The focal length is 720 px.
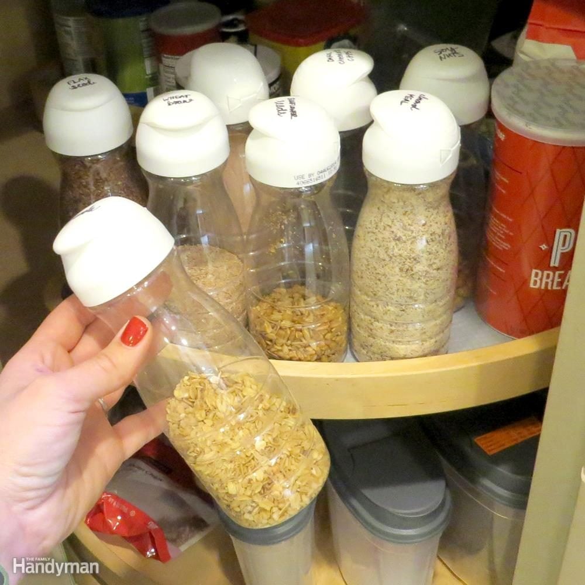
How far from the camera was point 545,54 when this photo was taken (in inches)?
23.0

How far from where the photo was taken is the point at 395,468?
2.51ft

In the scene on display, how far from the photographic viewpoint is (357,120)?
57 centimetres

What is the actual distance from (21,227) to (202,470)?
468mm

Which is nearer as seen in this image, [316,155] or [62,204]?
[316,155]

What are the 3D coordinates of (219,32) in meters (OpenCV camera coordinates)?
(-0.08, -0.28, 0.77)

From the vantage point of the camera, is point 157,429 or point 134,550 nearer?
point 157,429

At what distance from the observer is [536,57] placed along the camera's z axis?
1.93 feet

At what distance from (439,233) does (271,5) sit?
400 mm

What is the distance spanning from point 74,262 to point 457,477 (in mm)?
494

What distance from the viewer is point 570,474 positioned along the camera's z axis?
50 cm

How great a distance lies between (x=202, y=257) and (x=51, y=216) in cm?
35

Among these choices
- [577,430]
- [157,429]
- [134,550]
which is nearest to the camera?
[577,430]

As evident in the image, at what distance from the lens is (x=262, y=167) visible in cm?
50

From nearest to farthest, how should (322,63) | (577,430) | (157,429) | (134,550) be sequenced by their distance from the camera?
1. (577,430)
2. (322,63)
3. (157,429)
4. (134,550)

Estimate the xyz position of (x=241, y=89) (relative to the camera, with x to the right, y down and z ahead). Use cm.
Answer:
(-4, -16, 57)

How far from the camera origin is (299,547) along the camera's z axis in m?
0.73

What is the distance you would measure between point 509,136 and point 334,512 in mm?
473

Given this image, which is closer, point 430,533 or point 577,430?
point 577,430

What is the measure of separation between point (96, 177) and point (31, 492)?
263mm

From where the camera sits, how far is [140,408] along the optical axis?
0.87 m

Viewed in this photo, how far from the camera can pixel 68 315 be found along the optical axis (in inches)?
24.4

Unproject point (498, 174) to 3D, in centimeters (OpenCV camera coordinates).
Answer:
(16, -9, 56)
